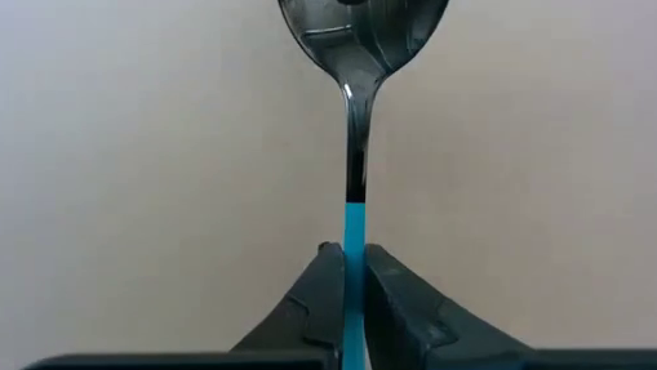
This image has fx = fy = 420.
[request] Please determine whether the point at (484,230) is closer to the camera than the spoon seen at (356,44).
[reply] no
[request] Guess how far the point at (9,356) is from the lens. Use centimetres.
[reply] 13.7
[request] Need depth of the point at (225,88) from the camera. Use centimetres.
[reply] 13.8
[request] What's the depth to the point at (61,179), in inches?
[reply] 5.4
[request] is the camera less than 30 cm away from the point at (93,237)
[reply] yes
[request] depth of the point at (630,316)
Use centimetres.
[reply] 13.9
